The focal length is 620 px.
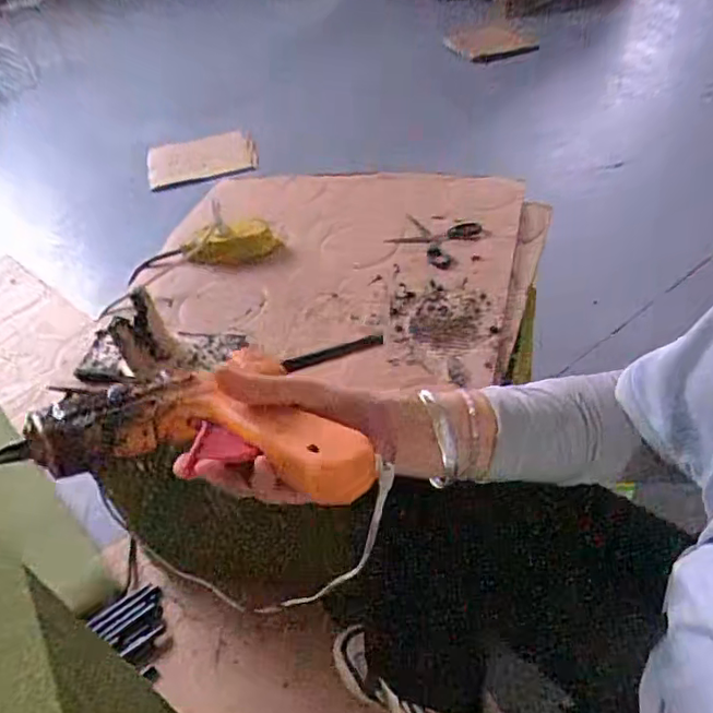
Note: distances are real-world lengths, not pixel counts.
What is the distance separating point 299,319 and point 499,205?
405mm

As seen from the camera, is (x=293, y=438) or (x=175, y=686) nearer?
(x=293, y=438)

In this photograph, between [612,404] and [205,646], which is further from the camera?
[205,646]

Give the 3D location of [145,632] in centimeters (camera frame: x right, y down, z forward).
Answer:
(-29.7, 39.3, 87.8)

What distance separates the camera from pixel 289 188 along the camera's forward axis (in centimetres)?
110.6

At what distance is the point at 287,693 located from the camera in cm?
80.2

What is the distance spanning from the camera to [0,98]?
244.8cm

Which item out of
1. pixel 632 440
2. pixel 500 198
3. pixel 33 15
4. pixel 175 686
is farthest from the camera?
pixel 33 15

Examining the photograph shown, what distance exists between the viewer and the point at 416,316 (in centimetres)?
81.4

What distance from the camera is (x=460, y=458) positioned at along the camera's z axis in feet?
1.365

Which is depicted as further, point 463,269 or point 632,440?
point 463,269

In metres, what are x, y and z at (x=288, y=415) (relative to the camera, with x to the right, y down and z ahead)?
(-0.041, 0.037, 0.384)

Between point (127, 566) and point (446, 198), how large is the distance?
2.487 feet

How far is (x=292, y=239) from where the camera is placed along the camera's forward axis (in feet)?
3.319

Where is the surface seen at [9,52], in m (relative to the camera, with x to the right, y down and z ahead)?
(-1.254, -1.096, 2.489)

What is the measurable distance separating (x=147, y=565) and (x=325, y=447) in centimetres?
72.1

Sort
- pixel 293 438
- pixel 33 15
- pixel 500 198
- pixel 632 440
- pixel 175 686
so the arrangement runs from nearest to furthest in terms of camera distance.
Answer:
1. pixel 293 438
2. pixel 632 440
3. pixel 175 686
4. pixel 500 198
5. pixel 33 15

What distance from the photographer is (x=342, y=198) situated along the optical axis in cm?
110.7

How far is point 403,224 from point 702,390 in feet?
2.184

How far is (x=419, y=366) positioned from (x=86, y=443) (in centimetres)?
43.6

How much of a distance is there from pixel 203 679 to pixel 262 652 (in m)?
0.084

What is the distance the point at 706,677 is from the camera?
29.2 cm

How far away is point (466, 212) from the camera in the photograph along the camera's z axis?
968 millimetres
